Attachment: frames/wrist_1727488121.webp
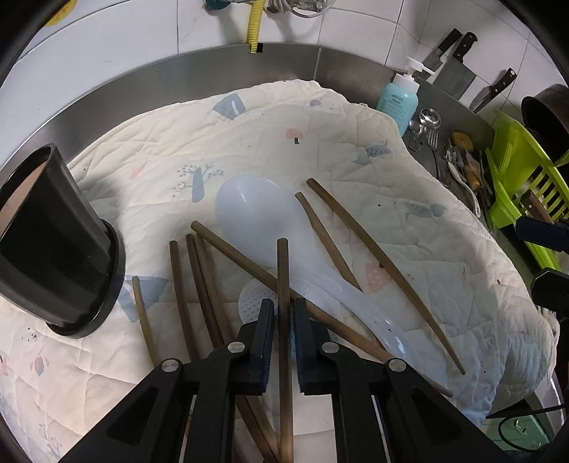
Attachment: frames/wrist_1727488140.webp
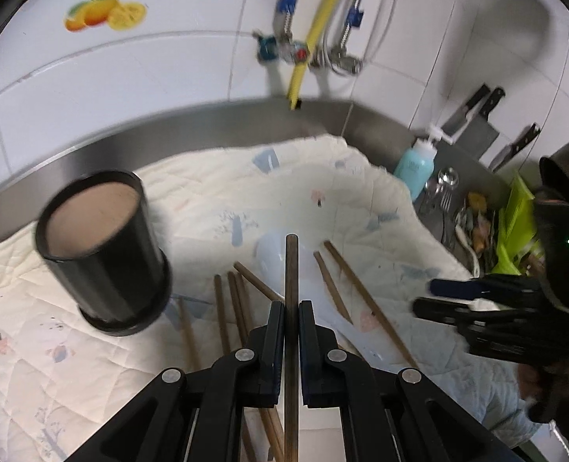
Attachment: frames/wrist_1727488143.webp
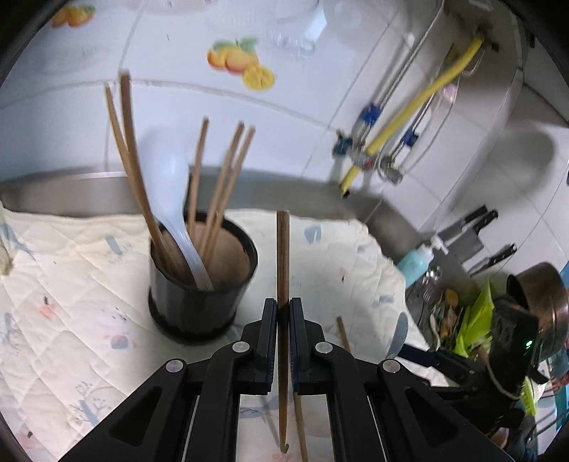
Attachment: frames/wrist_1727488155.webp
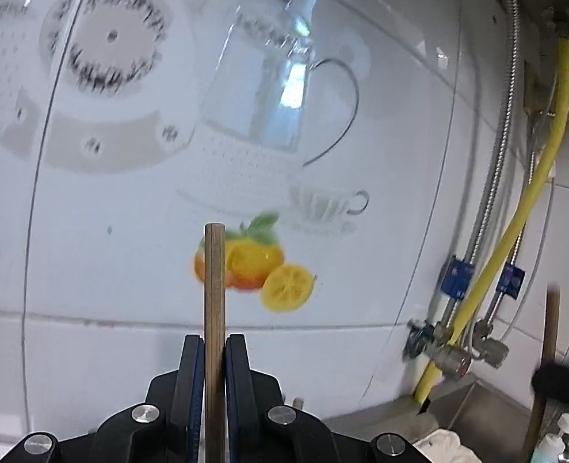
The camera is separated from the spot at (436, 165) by 322 millimetres.
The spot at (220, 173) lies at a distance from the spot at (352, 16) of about 160 millimetres.
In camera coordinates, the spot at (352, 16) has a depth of 229 millimetres.
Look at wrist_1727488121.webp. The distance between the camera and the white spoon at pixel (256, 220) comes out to 175 millimetres.
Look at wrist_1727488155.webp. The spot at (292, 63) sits 211 millimetres from the camera.
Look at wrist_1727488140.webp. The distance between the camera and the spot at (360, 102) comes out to 487 millimetres.
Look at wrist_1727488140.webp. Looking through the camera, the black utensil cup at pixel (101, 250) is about 116 millimetres away.
